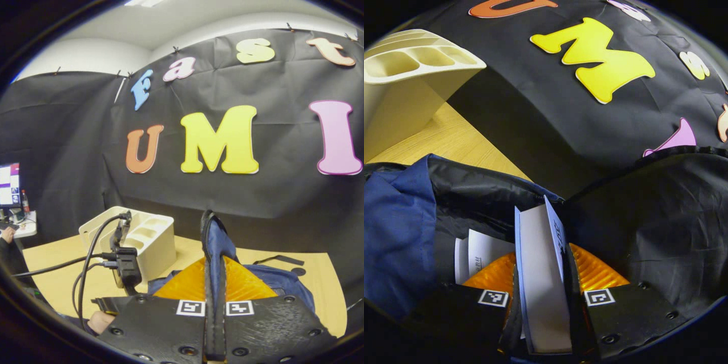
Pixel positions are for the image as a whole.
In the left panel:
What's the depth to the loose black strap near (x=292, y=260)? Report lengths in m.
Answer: The distance between the lens and the loose black strap near (x=292, y=260) is 0.453 m.
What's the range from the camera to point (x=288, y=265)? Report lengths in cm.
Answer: The estimated depth of point (x=288, y=265) from the camera is 43.3 cm.
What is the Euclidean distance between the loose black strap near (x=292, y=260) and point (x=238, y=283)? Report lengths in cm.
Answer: The 3D distance between the loose black strap near (x=292, y=260) and point (x=238, y=283) comes to 58.4 cm.
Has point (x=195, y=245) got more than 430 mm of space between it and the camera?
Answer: yep
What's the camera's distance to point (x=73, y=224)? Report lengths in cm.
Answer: The range from the camera to point (x=73, y=224) is 100.9 cm.
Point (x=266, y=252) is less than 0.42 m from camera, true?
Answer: nope
